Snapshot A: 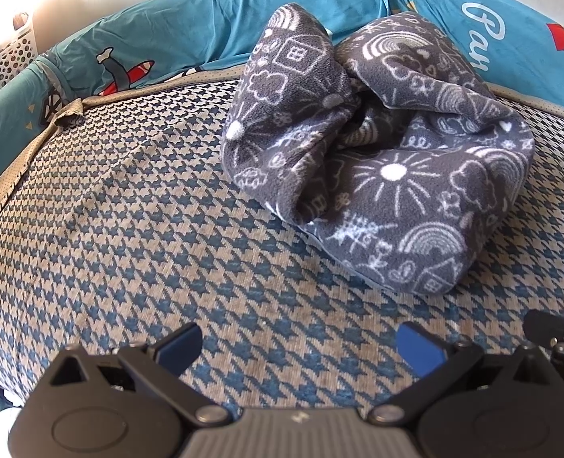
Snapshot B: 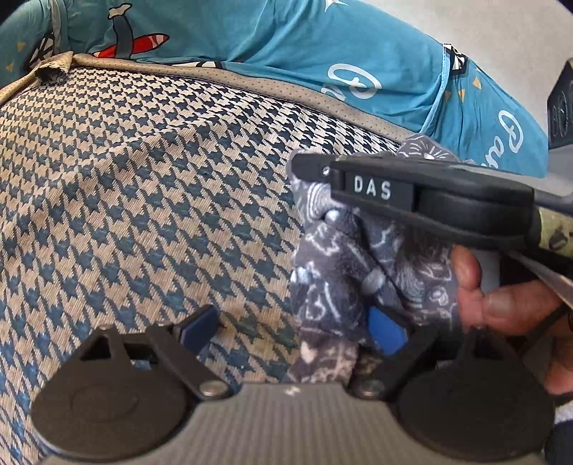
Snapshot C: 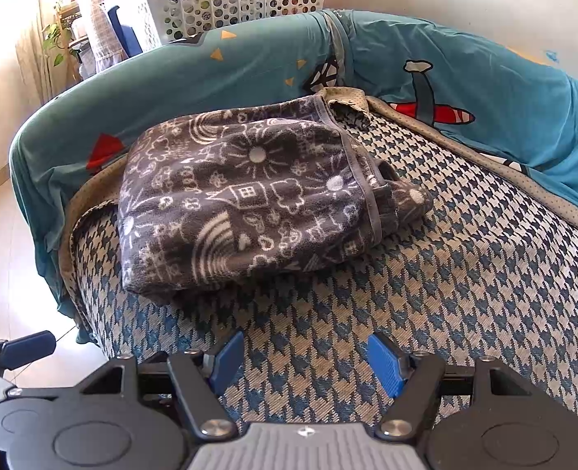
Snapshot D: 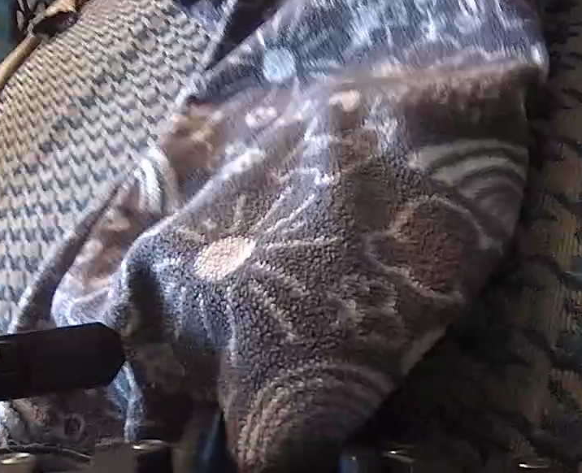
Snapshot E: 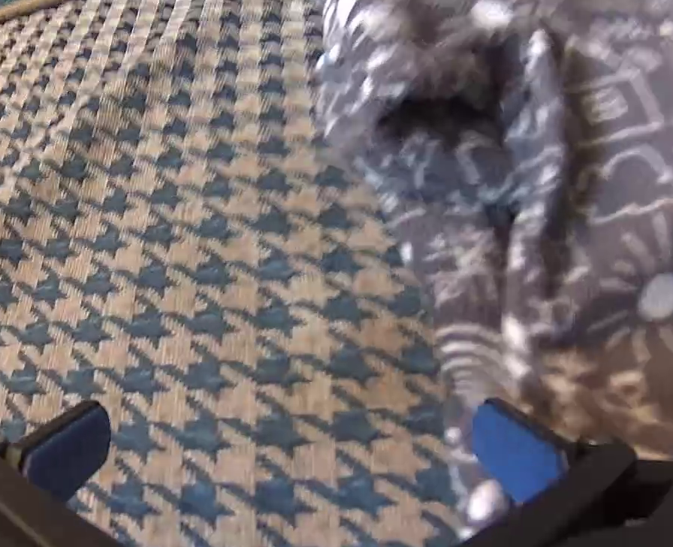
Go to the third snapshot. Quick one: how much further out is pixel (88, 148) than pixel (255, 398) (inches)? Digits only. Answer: 5.0
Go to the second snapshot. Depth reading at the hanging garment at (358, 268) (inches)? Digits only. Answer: 5.0
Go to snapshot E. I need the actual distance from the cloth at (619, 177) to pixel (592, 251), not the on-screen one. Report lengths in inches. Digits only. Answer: 1.4
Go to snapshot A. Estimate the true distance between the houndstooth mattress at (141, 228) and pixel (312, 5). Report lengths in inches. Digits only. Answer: 16.2
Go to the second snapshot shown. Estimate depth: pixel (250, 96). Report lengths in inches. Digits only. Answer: 11.9
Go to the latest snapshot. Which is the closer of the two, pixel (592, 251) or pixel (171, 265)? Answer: pixel (592, 251)
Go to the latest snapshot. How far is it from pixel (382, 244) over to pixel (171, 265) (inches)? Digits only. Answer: 3.3
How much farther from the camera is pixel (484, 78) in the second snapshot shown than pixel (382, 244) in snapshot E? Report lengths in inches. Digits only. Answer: 2.8
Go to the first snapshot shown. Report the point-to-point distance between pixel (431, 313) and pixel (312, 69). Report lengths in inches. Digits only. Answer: 7.9
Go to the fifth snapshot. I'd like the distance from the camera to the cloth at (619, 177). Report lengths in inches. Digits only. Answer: 7.2
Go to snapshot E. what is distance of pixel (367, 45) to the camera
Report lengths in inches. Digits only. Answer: 7.6
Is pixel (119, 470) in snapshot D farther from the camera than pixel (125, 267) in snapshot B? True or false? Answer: False
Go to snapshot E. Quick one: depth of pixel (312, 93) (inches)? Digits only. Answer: 10.8
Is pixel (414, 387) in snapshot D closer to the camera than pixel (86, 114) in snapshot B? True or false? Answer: True
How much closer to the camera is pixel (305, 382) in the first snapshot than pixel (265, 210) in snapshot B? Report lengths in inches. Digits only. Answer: 1.4
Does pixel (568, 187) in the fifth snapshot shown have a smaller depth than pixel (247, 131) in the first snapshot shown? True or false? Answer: True
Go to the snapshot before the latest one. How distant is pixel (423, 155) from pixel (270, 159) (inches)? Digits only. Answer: 1.7
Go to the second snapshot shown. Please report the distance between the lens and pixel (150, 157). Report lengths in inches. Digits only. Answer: 7.9
